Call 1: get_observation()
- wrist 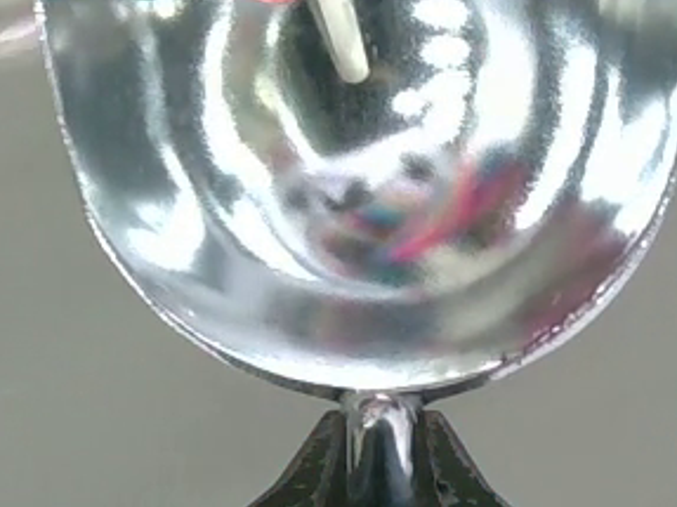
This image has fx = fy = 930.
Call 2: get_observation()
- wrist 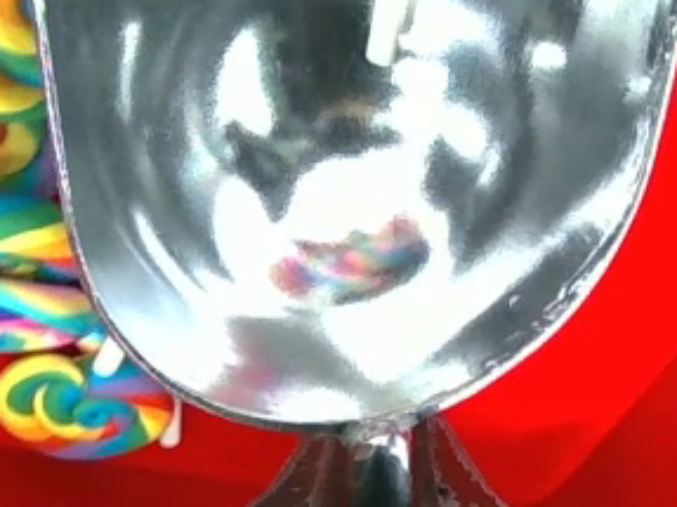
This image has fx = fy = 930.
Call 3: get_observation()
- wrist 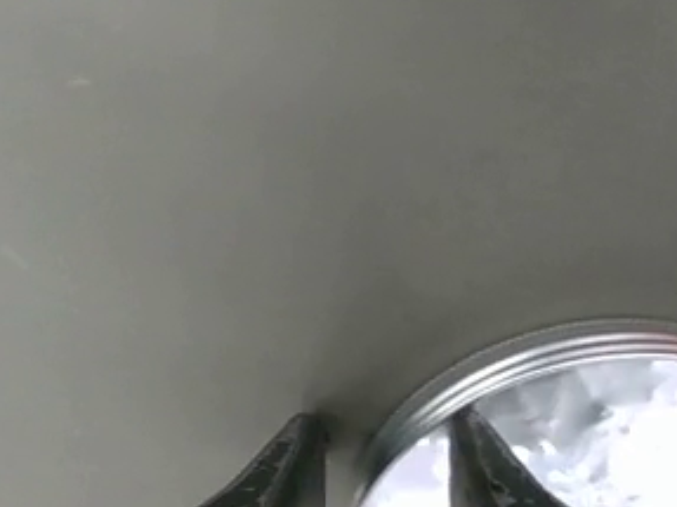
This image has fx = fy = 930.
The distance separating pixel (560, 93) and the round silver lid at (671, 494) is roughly 8 centimetres.
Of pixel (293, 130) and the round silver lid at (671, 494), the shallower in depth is pixel (293, 130).
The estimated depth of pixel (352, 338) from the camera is 14 centimetres.
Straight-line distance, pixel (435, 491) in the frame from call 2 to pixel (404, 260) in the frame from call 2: 3 centimetres.
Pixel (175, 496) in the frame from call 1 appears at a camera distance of 35 centimetres.
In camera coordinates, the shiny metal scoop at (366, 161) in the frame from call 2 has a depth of 10 centimetres.
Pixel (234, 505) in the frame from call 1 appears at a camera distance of 36 centimetres.
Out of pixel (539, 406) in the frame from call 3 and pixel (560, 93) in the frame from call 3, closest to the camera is pixel (560, 93) in the frame from call 3.
